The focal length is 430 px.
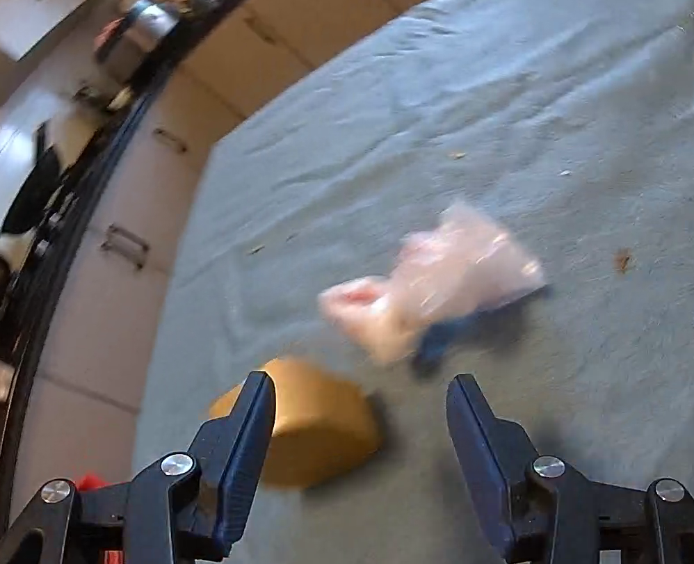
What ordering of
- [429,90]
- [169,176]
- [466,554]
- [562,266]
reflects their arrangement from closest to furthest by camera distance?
[466,554] < [562,266] < [429,90] < [169,176]

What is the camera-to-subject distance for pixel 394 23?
38.7 centimetres

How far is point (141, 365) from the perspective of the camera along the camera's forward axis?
0.938 metres

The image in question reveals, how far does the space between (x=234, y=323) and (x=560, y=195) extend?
9.43 inches

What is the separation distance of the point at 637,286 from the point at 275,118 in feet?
1.339

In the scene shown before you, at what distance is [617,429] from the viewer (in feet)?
0.424

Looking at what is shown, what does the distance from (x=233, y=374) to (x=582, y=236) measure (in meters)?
0.236

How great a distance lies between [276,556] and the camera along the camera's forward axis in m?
0.195

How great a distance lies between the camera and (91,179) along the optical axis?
996 mm

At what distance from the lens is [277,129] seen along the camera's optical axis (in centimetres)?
42.9

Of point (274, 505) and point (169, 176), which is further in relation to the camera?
point (169, 176)

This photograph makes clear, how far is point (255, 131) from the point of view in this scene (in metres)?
0.469

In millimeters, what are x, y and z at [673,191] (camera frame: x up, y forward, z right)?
(40, 149, 148)

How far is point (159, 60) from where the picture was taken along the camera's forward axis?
1.287 metres

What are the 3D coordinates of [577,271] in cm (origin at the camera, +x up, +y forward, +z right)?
(0.4, 16.8, 10.1)

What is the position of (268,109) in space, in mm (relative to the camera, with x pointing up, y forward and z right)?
(206, 477, -95)

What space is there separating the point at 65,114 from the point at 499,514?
1.971 meters

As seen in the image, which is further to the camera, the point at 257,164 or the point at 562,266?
the point at 257,164

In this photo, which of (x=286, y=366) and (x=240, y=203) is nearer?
(x=286, y=366)

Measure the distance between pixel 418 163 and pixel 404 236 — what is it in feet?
0.186

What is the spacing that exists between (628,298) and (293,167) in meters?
0.295

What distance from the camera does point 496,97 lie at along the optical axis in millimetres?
247

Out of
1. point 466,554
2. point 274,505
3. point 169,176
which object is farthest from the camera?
point 169,176
